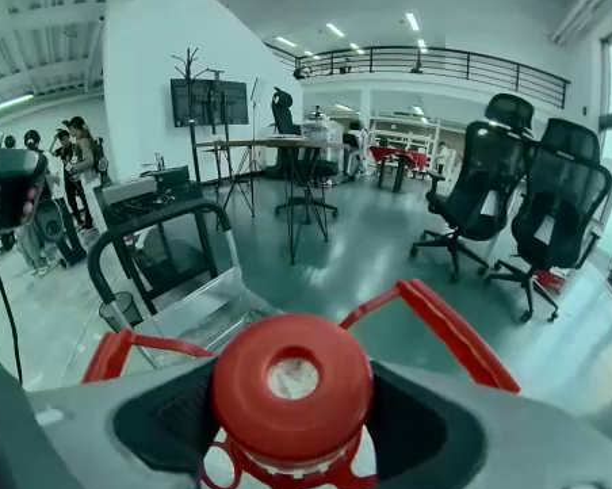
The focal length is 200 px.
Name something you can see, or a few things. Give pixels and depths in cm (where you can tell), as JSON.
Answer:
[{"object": "glossy grey-green poured floor", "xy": [362, 258], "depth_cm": 144.2}, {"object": "black-railed mezzanine gallery", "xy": [444, 57]}, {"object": "dark wall-mounted flat screen", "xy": [230, 98], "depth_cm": 269.8}]

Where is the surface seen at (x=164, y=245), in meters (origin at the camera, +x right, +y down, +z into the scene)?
(-1.067, -0.005, 1.349)

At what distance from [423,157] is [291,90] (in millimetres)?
3139

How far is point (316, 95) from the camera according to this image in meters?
5.713

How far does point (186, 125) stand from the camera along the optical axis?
242.0 cm

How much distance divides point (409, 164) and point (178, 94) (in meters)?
3.726

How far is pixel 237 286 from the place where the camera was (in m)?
0.881

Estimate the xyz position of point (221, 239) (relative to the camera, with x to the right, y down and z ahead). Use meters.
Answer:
(-0.712, -0.052, 1.638)

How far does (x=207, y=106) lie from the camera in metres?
2.503

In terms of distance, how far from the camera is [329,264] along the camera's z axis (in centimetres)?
134.7

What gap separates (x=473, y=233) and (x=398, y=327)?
2.669 ft

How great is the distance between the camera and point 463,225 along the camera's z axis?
1113mm

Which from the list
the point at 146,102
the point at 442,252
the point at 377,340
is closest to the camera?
the point at 377,340

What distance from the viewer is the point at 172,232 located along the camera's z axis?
1696 millimetres

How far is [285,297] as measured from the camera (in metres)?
1.056

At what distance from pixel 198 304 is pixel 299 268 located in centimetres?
70.0

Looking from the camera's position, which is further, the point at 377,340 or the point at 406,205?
the point at 406,205

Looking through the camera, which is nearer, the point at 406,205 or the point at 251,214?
the point at 251,214
